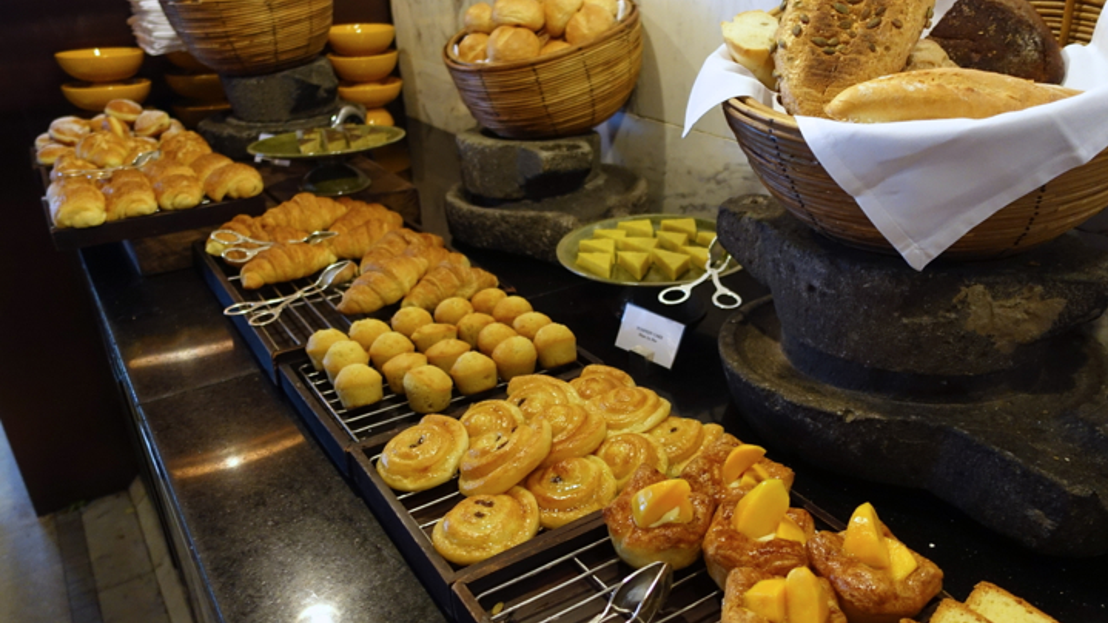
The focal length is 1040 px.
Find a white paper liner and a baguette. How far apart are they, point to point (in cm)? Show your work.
White paper liner: at (999, 147), depth ≈ 64.7 cm
Baguette: at (940, 96), depth ≈ 67.7 cm
Gap across the image ≈ 4.7 cm
Depth gap = 67.7 − 64.7 = 3.0 cm
Total distance = √(gap across the image² + depth gap²) = √(4.7² + 3.0²) = 5.6 cm
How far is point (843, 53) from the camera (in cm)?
75.3
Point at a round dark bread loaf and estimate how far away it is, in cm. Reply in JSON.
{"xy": [999, 34], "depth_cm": 80.1}
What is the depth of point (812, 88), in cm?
76.4
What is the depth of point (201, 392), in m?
1.088
